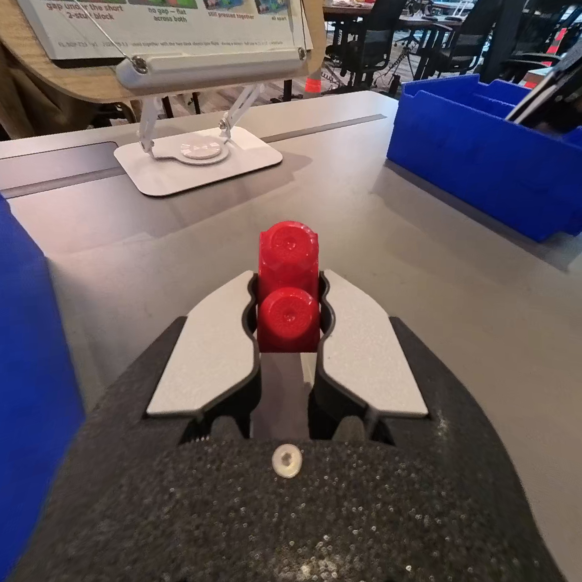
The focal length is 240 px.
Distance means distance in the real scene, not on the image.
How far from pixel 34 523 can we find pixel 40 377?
0.074 meters

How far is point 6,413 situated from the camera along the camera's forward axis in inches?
3.52

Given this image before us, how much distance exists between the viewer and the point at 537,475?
0.518 ft

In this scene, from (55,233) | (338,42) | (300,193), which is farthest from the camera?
(338,42)

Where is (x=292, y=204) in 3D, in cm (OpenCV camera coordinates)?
(0.3, -11.7, 32.9)

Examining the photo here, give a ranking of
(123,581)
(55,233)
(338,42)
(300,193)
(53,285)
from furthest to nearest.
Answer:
(338,42), (300,193), (55,233), (53,285), (123,581)

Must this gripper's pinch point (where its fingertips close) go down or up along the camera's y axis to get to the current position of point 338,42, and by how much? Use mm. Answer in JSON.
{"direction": "up", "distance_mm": 2956}

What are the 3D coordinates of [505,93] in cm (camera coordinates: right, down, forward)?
(36.5, -33.6, 41.5)

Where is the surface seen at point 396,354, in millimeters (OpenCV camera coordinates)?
(34, 20, 77)

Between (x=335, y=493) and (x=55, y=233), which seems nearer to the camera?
(x=335, y=493)

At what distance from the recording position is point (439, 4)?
131.25 inches

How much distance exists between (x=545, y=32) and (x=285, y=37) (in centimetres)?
468.8

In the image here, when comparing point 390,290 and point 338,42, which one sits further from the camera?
point 338,42

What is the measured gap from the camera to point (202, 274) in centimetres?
24.3

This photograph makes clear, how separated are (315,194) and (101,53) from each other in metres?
0.247

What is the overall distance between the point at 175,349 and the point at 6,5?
28.0cm

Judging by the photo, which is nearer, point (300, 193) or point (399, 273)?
point (399, 273)

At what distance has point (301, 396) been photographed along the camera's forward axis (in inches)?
7.03

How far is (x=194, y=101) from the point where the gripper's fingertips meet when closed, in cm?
201.5

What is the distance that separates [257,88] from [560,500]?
49.2 cm

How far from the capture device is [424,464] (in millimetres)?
49

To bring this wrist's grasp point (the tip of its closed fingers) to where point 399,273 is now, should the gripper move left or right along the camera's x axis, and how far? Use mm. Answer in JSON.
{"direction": "right", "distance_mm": 118}

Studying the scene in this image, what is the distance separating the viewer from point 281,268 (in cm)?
11.0

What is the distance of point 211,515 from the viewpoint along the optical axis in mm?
42

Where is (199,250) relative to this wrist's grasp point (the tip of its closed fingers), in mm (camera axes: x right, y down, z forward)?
(-98, -34, 120)

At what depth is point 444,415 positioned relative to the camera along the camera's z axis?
0.061 m

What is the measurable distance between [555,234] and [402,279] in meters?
0.254
